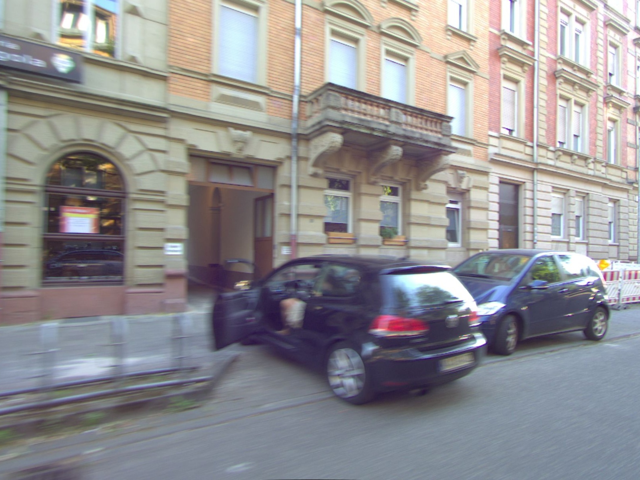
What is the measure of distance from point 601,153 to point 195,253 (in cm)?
1945

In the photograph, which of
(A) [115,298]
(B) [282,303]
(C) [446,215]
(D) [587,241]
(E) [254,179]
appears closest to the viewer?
(B) [282,303]

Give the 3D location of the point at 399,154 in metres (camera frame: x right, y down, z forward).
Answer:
(2.39, -2.47, 11.86)

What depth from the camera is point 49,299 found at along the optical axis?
24.3 ft

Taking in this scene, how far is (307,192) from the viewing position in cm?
1018

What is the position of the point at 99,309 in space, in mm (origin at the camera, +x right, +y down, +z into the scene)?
(-4445, 1354, 7872)

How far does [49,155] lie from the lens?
7455 millimetres

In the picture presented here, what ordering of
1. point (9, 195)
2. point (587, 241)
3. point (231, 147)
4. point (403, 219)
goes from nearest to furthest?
point (9, 195) → point (231, 147) → point (403, 219) → point (587, 241)

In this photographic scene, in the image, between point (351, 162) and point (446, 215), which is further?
point (446, 215)

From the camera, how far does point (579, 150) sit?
58.4 feet

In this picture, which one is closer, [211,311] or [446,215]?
[211,311]

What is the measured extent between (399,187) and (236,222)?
5.25 meters

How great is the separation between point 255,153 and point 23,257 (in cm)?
511

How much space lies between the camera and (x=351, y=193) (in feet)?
36.9

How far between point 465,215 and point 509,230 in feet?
9.22

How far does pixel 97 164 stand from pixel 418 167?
8.87 m

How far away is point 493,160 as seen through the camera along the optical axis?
47.9 feet

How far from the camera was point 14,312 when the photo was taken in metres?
6.99

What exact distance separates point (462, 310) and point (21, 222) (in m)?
7.66

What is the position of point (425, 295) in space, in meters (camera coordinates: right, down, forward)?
(1.26, 0.63, 4.72)

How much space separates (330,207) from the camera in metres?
11.1

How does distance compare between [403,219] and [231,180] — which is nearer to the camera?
[231,180]

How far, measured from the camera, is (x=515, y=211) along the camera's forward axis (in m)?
15.6
